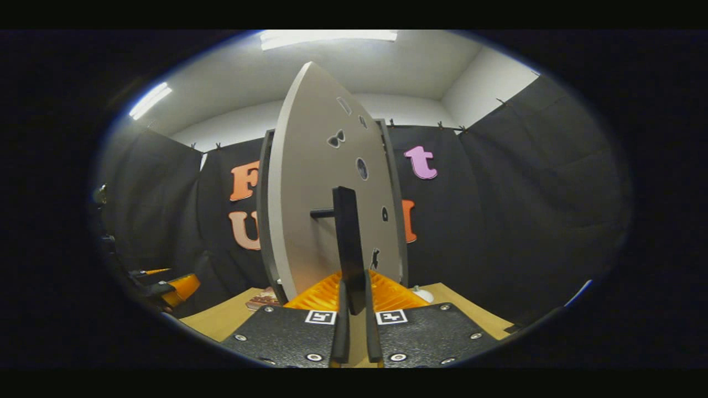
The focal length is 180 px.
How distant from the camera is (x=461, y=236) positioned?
0.863 m

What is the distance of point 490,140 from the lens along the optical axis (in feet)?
2.567

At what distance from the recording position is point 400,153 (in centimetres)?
96.7

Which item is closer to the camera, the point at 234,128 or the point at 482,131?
the point at 482,131

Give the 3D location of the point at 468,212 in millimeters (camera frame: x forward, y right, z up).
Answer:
(891, 677, -61)

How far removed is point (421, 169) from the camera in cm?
95.1

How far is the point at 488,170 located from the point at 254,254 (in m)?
1.449

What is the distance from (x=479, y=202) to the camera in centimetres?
90.4

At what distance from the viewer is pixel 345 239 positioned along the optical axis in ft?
0.416

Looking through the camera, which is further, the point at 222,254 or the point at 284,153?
the point at 222,254

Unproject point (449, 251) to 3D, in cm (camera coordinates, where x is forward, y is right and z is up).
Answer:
(84.9, 53.1, -30.7)

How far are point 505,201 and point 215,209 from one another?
1.619m

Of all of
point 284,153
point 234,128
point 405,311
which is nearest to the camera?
point 405,311

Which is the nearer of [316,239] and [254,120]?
[316,239]

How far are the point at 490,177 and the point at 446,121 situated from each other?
1482 mm

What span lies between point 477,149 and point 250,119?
216.8 cm

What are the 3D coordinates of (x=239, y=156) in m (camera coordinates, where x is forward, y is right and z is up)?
(0.816, -0.665, 0.310)

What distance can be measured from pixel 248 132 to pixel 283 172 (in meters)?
1.925

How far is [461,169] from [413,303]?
111.5cm

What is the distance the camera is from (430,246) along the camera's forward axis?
85.6 centimetres

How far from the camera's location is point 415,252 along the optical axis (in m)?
0.849

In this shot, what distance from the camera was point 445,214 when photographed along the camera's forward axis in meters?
0.892

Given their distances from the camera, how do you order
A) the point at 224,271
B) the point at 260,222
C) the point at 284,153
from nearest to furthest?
the point at 284,153
the point at 260,222
the point at 224,271
